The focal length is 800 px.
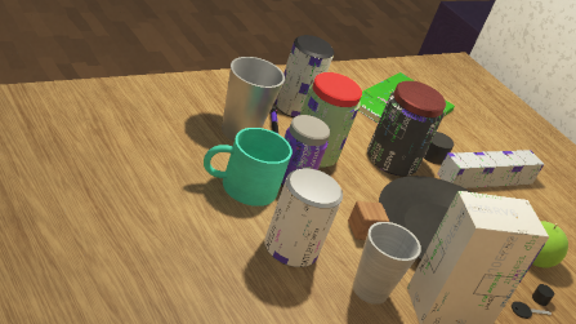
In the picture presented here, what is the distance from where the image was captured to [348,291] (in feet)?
3.358

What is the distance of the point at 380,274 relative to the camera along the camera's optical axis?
0.980m

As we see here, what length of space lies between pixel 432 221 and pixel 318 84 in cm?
26.2

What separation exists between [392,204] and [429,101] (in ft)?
0.552

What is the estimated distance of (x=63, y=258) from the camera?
928 mm

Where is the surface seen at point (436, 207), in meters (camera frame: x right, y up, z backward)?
(0.224, -0.068, -1.221)

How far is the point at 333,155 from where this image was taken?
1.211 m

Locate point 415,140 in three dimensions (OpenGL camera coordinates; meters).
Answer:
(0.193, 0.033, -1.219)

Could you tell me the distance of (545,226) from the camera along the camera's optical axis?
3.798ft

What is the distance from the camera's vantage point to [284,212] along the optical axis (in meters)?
0.992

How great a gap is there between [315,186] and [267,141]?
16.5cm

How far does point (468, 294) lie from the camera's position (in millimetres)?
984

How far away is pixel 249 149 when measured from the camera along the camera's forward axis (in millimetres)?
1139

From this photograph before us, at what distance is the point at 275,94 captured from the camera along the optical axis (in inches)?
46.14

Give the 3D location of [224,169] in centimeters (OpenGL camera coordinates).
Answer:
(-9.1, -1.1, -115.2)
